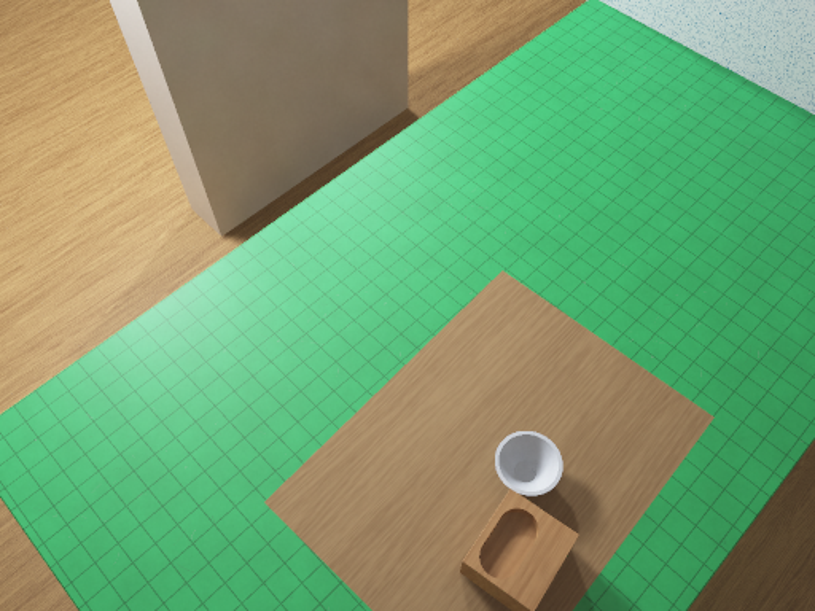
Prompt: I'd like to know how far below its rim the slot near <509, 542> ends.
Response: 1.5 centimetres

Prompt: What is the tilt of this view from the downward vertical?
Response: 33°

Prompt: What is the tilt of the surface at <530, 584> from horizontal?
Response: 0°

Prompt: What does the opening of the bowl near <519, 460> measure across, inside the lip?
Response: 7.4 centimetres

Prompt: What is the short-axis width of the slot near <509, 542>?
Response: 4.7 centimetres

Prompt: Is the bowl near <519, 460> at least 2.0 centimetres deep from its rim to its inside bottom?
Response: Yes

